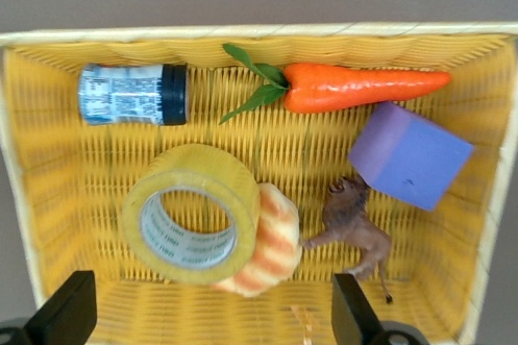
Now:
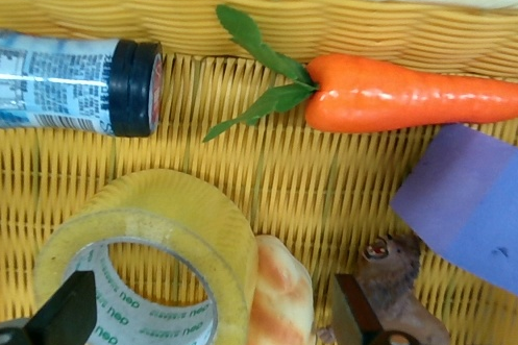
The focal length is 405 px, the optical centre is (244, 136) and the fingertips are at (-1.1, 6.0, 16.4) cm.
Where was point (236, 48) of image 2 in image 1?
[236, 62]
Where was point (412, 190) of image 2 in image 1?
[358, 146]
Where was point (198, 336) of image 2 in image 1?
[224, 247]
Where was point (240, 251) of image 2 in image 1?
[247, 192]
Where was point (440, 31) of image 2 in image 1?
[364, 47]
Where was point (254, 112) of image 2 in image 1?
[251, 104]
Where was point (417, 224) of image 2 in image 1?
[360, 169]
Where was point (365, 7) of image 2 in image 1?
[313, 39]
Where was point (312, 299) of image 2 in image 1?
[298, 223]
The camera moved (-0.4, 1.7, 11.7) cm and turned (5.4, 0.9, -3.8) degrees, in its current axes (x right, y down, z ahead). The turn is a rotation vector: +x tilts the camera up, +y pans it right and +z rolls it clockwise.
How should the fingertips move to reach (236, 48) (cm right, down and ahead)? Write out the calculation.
Match in image 1: (236, 62)
Lens distortion: small
Corrected for the turn = (236, 62) rotated by (-5.4, -0.9, 3.8) degrees = (233, 100)
Parallax in y = 100 - 48 = 52 px
Pixels from centre = 100 - 136 = -36 px
Depth = (focal length · move down - pixels from centre · move ahead) / parallax = (405 · 1.7 - (-36) · 11.7) / 52 = (688.5 - (-421.2)) / 52 = 1109.7 / 52 = 21.3 cm
Right of the camera = (x - centre x) · depth / focal length = (236 - 244) · 21.3 / 405 = -0.4 cm
Down from the camera = (y - centre y) · depth / focal length = (48 - 136) · 21.3 / 405 = -4.6 cm
From the fingertips = (right, down, depth) - fingertips = (-0.4, -4.6, 21.3) - (-1.1, 6.0, 16.4) = (0.7, -10.6, 4.9) cm
If I closed now, would that point be between the fingertips? no
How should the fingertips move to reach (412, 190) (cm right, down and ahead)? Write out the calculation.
Match in image 1: (358, 146)
Lens distortion: small
Corrected for the turn = (358, 146) rotated by (-5.4, -0.9, 3.8) degrees = (350, 192)
Parallax in x = 350 - 412 = -62 px
Pixels from centre = 350 - 244 = 106 px
Depth = (focal length · move right - pixels from centre · move ahead) / parallax = (405 · (-0.4) - 106 · 11.7) / (-62) = (-162 - 1240.2) / (-62) = -1402.2 / (-62) = 22.6 cm
Right of the camera = (x - centre x) · depth / focal length = (412 - 244) · 22.6 / 405 = 9.4 cm
Down from the camera = (y - centre y) · depth / focal length = (190 - 136) · 22.6 / 405 = 3.0 cm
From the fingertips = (right, down, depth) - fingertips = (9.4, 3.0, 22.6) - (-1.1, 6.0, 16.4) = (10.5, -3.0, 6.2) cm
If I closed now, would that point be between the fingertips? no
